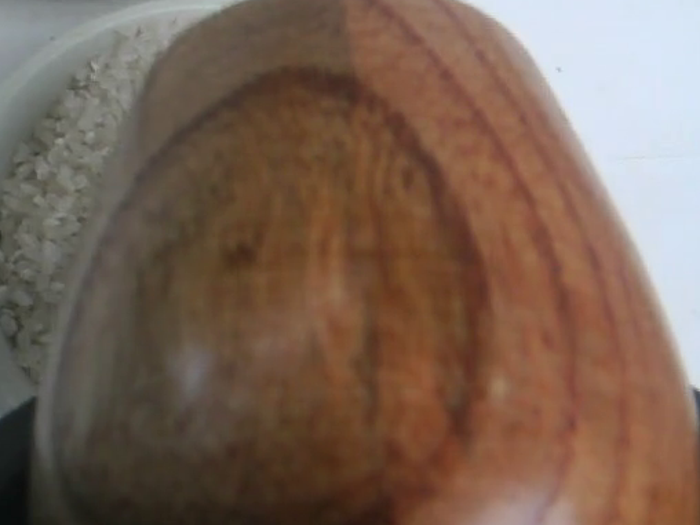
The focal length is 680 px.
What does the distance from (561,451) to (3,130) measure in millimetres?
143

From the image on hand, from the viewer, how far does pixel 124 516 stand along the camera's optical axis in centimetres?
6.5

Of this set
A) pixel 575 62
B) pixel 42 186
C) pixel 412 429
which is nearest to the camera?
pixel 412 429

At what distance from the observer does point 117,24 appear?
164mm

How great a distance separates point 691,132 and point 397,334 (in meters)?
0.261

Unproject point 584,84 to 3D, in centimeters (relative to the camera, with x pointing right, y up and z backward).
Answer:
(9.2, 7.0, -26.4)

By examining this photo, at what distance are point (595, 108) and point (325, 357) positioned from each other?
0.772 feet

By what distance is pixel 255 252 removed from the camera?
65mm

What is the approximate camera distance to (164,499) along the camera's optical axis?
0.207 feet

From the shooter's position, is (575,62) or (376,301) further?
(575,62)

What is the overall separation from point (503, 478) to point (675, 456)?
0.024 m

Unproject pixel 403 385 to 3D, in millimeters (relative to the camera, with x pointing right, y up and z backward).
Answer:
(5, -11, -62)

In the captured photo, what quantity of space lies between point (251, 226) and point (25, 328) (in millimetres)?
111

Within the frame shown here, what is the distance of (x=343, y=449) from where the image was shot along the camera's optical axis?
6.0 centimetres

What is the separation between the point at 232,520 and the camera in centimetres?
6.1

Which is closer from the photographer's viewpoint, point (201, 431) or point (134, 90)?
point (201, 431)

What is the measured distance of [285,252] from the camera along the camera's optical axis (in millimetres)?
65

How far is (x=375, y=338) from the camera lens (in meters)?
0.063

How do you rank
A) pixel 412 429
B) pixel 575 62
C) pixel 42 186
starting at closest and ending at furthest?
1. pixel 412 429
2. pixel 42 186
3. pixel 575 62

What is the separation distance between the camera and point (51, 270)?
15.9cm

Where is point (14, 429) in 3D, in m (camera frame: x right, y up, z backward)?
(-0.041, -0.020, -0.085)

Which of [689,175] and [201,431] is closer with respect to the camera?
[201,431]
